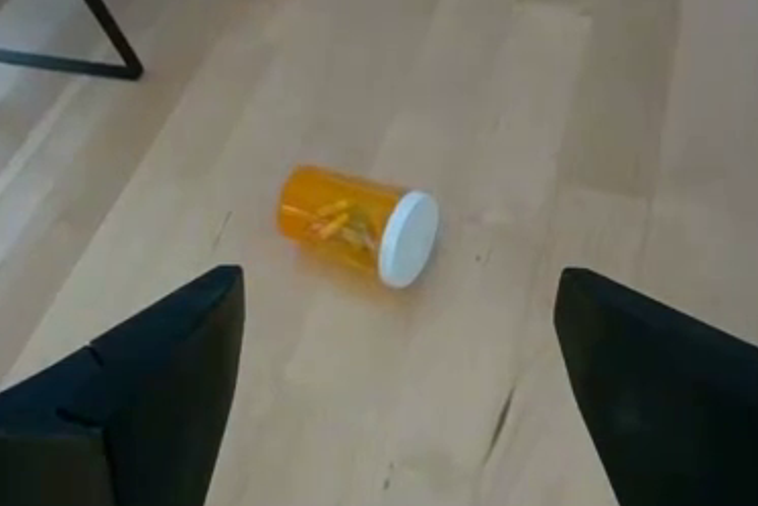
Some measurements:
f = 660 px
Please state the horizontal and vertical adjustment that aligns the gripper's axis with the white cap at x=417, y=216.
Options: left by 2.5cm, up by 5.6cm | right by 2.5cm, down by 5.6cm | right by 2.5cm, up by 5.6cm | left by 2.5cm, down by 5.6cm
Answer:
right by 2.5cm, down by 5.6cm
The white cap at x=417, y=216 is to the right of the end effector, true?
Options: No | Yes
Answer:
Yes
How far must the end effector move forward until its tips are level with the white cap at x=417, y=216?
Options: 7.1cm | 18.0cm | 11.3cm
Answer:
18.0cm
